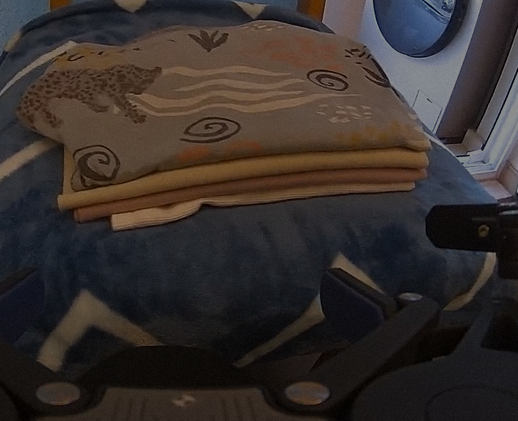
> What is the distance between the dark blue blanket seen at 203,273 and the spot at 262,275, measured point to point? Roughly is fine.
That's roughly 3 centimetres.
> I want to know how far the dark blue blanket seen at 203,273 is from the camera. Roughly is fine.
It's 22 centimetres away.
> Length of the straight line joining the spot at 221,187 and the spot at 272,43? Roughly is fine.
Just about 14 centimetres.
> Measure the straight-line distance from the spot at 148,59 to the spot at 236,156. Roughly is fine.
I get 11 centimetres.
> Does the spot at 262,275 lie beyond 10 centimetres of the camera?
yes
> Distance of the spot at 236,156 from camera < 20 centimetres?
no
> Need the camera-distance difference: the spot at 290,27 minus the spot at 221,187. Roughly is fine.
The spot at 290,27 is farther by 11 centimetres.
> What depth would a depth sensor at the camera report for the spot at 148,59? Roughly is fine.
28 centimetres or so.
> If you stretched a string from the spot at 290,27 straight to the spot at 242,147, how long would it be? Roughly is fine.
~17 centimetres
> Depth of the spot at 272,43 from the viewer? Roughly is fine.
Looks like 32 centimetres.
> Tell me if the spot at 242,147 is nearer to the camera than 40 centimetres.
yes
